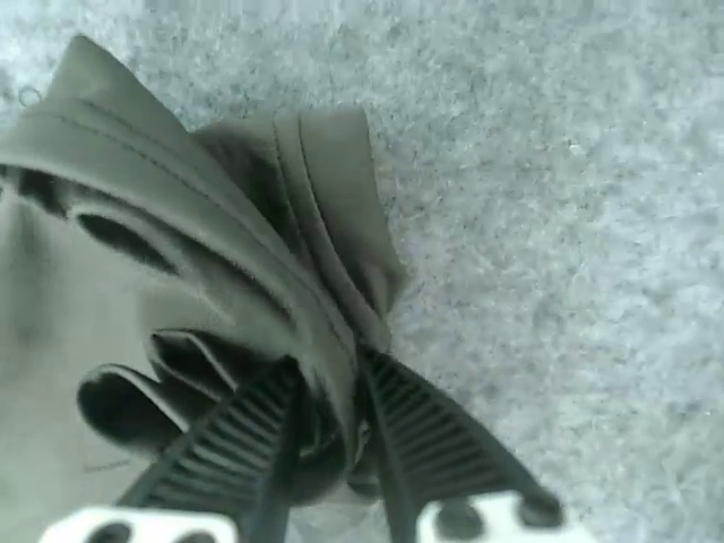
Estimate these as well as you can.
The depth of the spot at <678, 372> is 16.8 cm.
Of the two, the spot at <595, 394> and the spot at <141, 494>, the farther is the spot at <595, 394>.
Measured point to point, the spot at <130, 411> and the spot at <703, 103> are 17.3 cm apart.
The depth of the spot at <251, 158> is 13.1 cm.
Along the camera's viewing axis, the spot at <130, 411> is 14.9 cm out.
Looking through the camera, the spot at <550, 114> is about 13.0 cm away.
